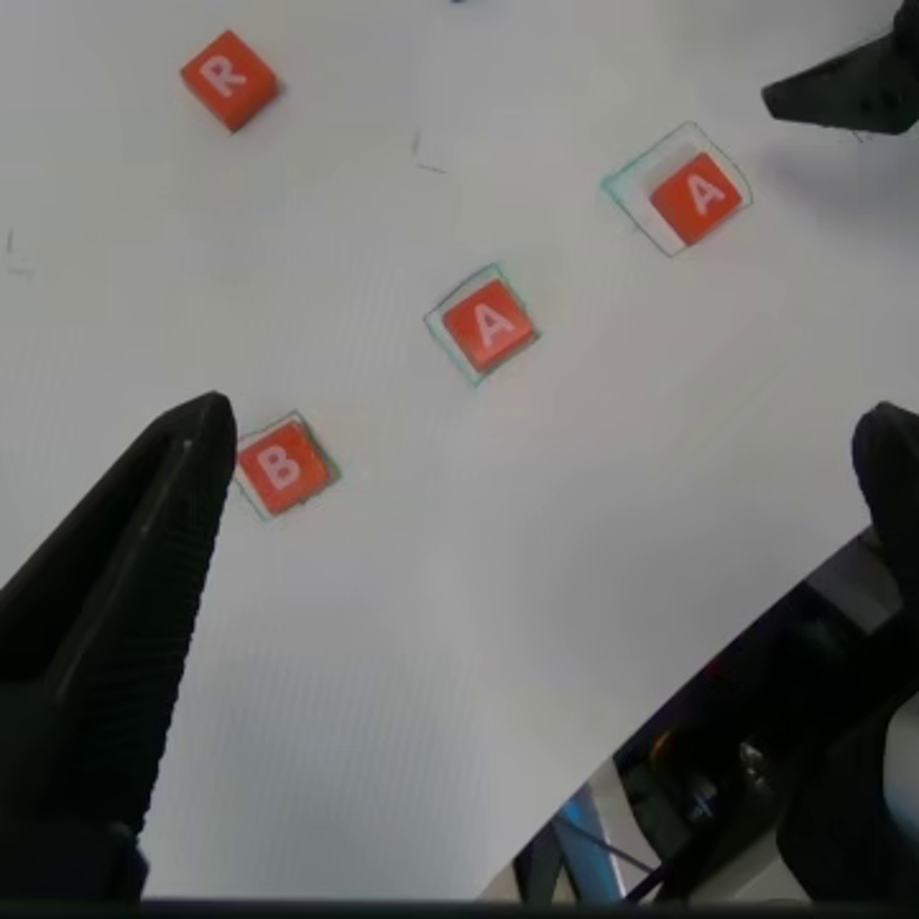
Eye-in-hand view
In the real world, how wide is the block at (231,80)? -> 1.3 inches
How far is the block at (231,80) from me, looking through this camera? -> 14.1 inches
